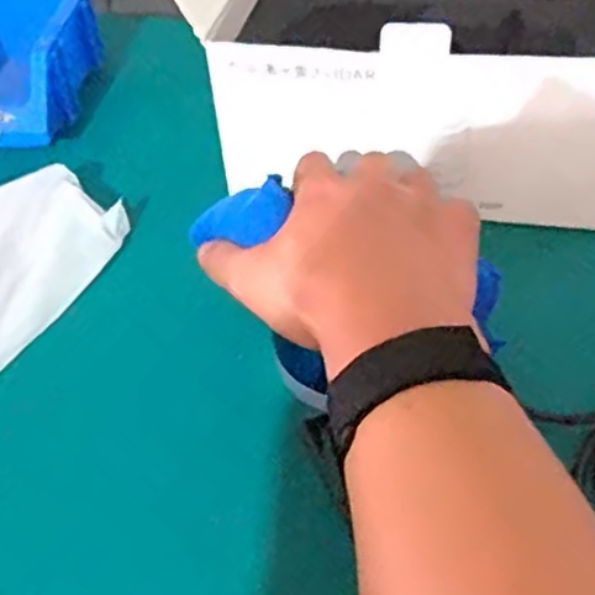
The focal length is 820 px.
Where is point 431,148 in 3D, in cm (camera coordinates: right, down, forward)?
(8.5, -9.5, 52.2)

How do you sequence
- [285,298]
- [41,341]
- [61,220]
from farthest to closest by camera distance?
[61,220]
[41,341]
[285,298]

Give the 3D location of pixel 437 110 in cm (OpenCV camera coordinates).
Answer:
(8.6, -11.4, 50.0)

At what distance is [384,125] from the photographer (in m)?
0.514

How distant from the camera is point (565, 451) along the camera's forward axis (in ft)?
1.385

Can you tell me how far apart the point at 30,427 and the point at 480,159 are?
31.9 cm

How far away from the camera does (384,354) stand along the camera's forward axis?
304 mm

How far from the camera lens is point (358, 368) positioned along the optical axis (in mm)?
308

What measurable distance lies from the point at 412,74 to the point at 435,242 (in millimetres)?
155

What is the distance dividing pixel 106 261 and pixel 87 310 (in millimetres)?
44

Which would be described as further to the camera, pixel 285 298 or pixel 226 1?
pixel 226 1

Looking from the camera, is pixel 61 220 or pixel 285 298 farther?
pixel 61 220

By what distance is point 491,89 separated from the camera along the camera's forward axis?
483 mm

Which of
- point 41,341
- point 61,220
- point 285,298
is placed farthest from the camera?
point 61,220

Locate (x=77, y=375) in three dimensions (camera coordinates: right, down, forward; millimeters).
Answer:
(-129, 46, 477)

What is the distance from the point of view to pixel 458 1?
56.0 centimetres

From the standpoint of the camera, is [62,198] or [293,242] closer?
[293,242]

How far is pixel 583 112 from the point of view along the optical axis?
482 millimetres

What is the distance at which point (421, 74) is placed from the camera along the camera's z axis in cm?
48.4

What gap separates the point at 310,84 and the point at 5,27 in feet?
1.077

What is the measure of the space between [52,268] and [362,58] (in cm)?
23.6

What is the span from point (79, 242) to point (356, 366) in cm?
29.1

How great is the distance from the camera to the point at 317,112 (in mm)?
514
